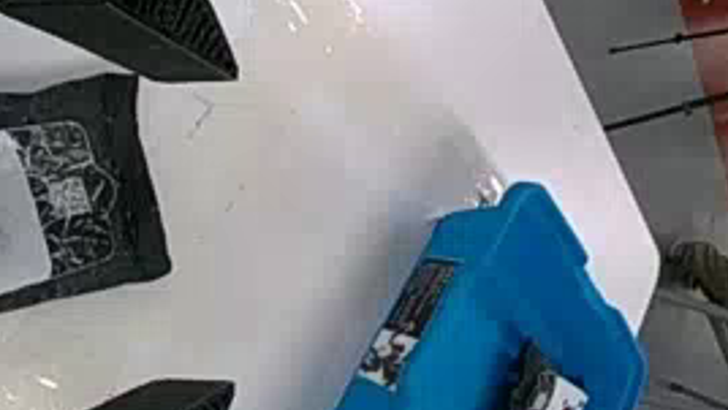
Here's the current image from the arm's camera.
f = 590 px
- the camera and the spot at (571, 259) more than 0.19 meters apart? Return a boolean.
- true
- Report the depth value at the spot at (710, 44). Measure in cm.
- The depth is 273.1 centimeters.
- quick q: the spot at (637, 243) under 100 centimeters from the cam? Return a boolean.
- true
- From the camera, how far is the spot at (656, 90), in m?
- Depth: 2.386 meters.
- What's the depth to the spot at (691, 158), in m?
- Roughly 2.778 meters.
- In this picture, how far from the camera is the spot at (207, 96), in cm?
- Maybe 30.0 centimeters.
